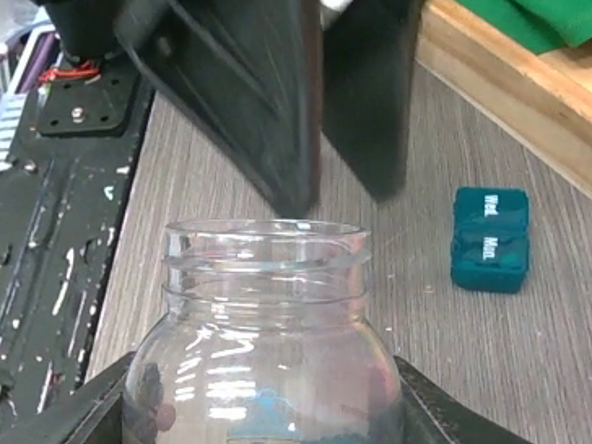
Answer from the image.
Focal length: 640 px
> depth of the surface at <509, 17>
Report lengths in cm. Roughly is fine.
46 centimetres
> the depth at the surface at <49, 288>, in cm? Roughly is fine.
40 centimetres
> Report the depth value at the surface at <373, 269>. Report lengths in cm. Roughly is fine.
37 centimetres
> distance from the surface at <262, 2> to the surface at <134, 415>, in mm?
146 millimetres
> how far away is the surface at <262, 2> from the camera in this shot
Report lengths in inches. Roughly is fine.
8 inches
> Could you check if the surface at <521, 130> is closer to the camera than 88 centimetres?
yes
